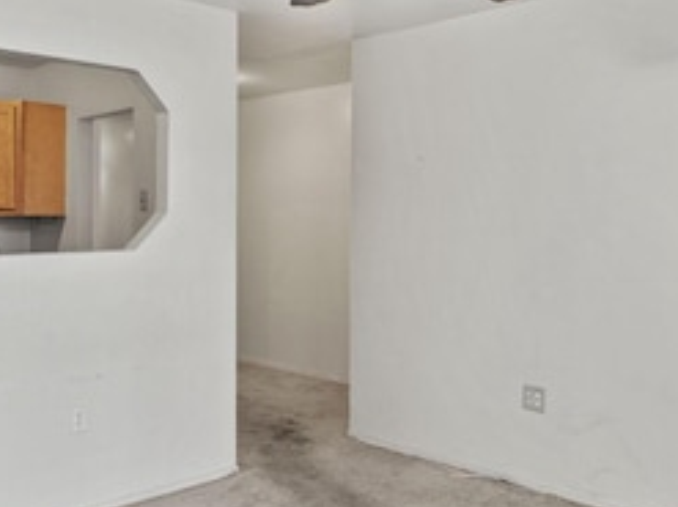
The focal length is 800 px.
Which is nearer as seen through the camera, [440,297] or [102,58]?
[102,58]

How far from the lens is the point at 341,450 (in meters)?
4.67

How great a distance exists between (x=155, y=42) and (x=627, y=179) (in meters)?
2.34

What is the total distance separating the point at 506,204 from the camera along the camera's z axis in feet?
13.3

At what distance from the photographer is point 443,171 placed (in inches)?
172

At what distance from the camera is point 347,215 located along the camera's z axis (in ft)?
20.9

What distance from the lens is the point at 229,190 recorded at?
426cm

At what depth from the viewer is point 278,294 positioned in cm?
701

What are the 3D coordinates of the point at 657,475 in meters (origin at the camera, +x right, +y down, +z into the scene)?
(1.42, 0.98, 3.51)

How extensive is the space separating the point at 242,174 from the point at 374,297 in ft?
9.70

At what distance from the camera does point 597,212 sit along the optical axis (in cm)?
367

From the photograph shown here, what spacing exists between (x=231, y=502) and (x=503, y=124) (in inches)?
89.7

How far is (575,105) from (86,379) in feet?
8.58

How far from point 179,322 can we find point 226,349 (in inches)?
12.2

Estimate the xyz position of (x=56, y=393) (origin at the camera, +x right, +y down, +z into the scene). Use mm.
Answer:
(-1238, 609, 3720)

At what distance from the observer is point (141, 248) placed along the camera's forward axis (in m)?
3.97

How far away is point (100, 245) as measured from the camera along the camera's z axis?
245 inches

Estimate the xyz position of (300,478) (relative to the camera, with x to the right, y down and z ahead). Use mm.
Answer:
(-179, 1142, 4215)

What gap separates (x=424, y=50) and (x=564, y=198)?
1.23 metres
